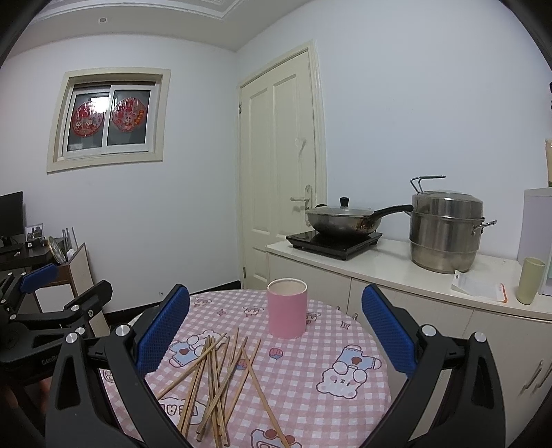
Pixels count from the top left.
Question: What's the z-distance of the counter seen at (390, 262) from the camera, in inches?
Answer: 24.5 inches.

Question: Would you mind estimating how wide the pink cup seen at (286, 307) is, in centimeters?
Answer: 7.8 centimeters.

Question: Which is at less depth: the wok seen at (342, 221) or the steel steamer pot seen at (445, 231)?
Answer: The steel steamer pot.

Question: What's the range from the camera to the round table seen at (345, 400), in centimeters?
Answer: 22.2 centimeters.

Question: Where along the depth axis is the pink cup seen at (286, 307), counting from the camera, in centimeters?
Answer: 37.8 centimeters.

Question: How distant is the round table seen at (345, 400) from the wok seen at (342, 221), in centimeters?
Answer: 58.8 centimeters.

